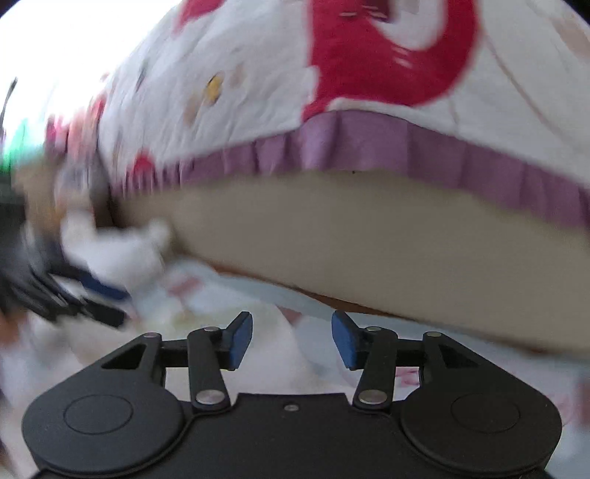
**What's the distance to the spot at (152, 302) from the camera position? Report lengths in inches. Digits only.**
17.5

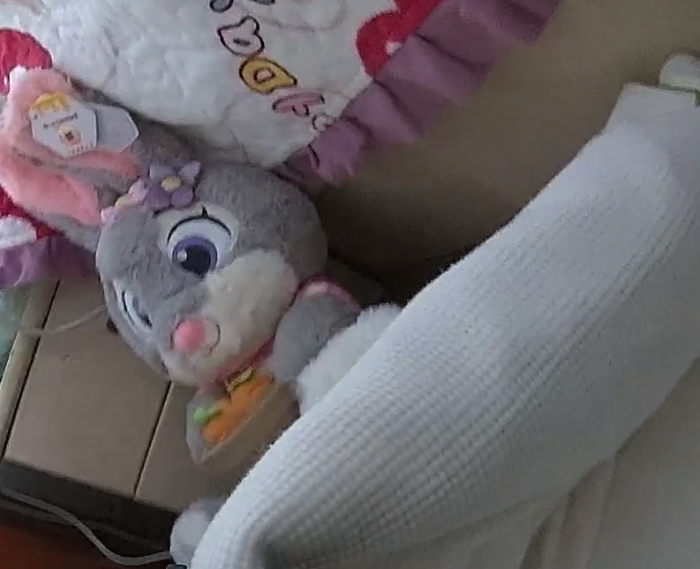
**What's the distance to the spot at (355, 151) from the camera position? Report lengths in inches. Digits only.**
19.1

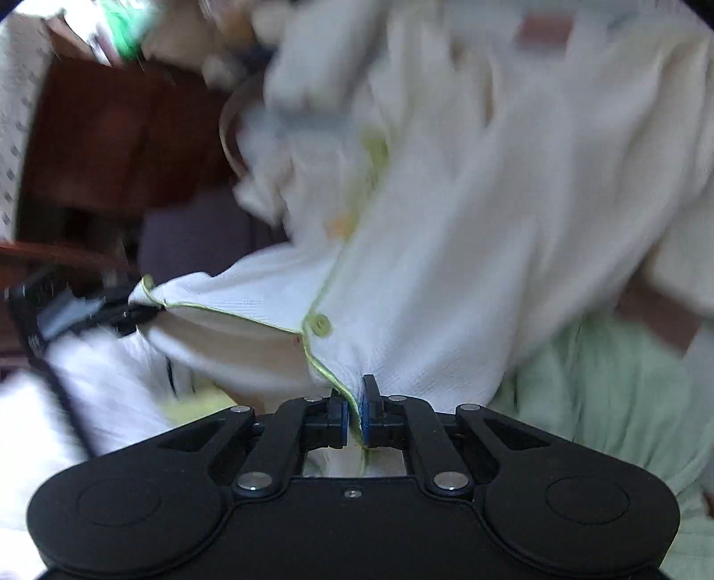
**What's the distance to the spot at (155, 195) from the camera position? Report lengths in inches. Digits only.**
25.2

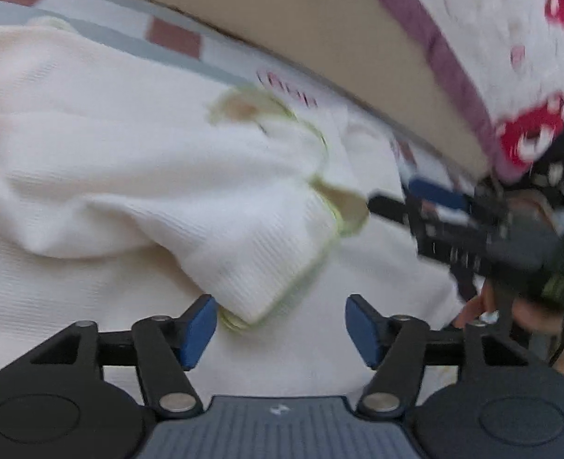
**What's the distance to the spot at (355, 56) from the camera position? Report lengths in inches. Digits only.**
17.9

